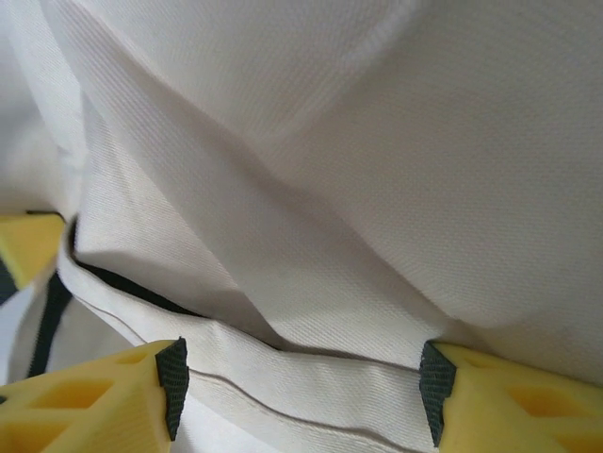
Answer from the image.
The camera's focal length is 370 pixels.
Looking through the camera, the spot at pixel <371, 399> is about 4.1 inches away.
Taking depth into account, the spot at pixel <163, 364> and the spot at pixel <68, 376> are 0.7 inches apart.
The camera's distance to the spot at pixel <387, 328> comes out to 3.7 inches.
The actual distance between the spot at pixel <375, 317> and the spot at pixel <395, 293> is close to 0.3 inches.
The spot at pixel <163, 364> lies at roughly 3.1 inches from the camera.
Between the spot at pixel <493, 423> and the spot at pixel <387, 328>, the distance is 1.4 inches.
